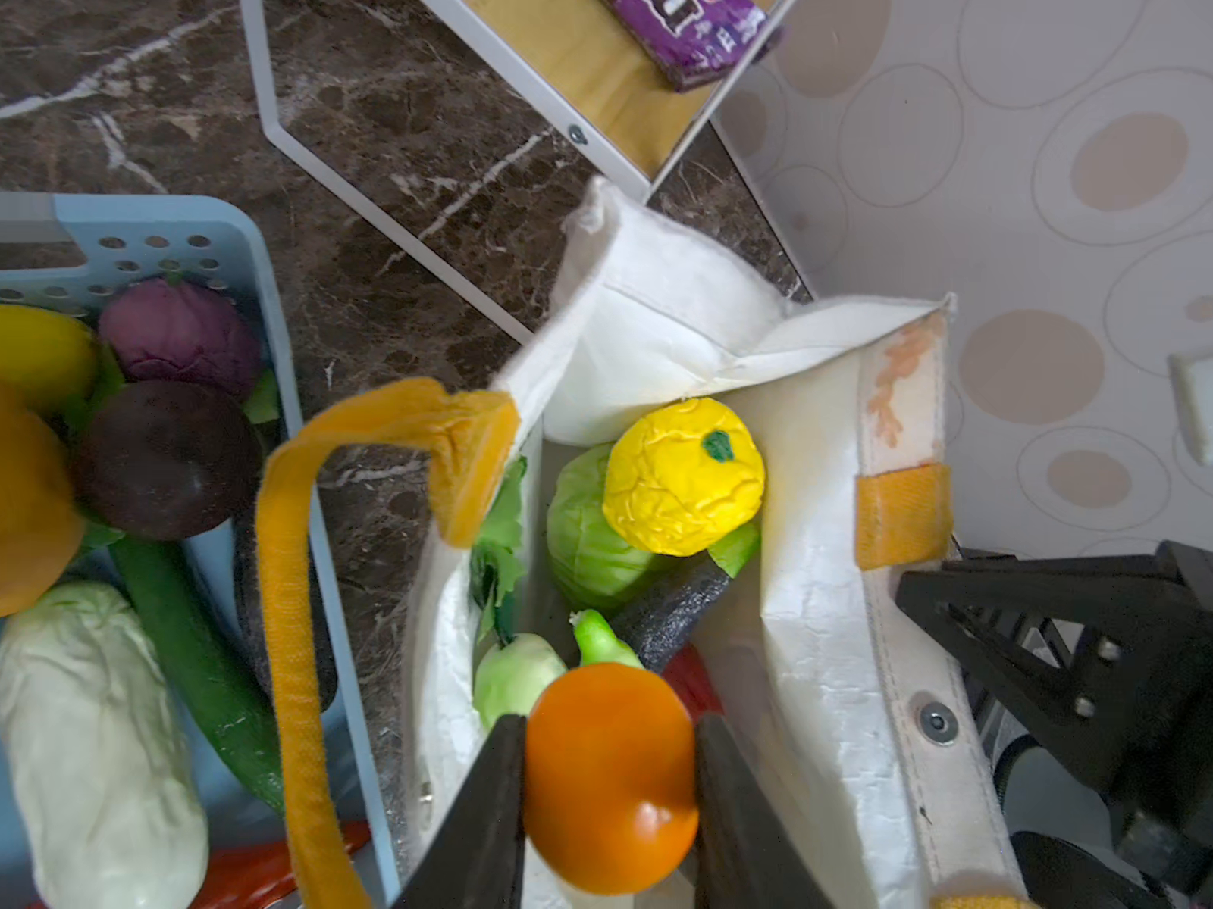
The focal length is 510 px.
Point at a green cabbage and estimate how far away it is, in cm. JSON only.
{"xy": [586, 536], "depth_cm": 26.3}
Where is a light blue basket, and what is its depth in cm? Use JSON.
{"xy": [256, 260], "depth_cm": 22.1}
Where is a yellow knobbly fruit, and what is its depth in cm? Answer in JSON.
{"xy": [683, 475], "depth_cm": 21.1}
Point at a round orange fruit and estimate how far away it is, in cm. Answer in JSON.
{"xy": [610, 795], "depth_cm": 7.8}
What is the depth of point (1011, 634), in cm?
20.5
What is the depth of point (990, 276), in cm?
44.6
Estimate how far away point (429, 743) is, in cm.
14.0
